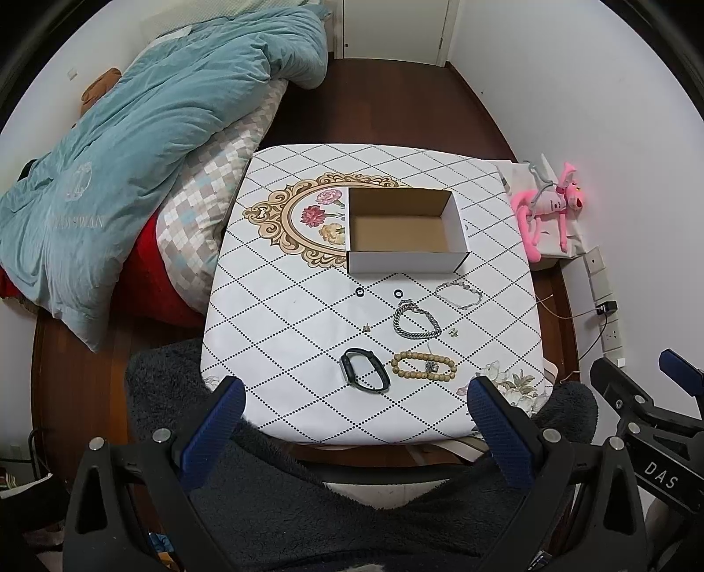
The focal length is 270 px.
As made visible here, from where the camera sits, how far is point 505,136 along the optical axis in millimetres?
1098

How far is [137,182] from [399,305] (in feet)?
1.694

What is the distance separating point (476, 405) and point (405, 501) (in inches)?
13.54

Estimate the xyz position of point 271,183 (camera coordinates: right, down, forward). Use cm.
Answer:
(-16.7, -23.2, 48.8)

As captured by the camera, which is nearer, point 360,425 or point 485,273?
point 360,425

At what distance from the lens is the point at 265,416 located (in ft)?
1.139

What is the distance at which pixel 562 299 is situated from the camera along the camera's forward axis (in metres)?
0.829

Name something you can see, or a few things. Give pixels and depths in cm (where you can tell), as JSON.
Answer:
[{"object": "black band", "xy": [365, 368]}, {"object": "empty white cardboard box", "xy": [406, 229], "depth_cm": 45.0}, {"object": "wooden bead bracelet", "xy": [423, 366]}, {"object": "thin silver bracelet", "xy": [459, 294]}, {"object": "patterned table", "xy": [286, 308], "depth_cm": 40.3}, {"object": "dark fuzzy garment", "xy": [352, 506]}]

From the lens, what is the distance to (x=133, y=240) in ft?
1.217

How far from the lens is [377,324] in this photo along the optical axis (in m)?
0.397

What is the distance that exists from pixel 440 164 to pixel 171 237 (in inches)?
22.35

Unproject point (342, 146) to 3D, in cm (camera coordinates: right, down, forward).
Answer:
(-2.5, -33.5, 52.7)

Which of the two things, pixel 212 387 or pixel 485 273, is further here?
pixel 485 273

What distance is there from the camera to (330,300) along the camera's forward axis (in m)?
0.408

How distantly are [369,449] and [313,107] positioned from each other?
1.680m

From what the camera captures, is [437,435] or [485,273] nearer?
[437,435]

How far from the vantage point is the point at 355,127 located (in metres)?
1.199

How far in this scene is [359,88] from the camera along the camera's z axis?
1.367 m
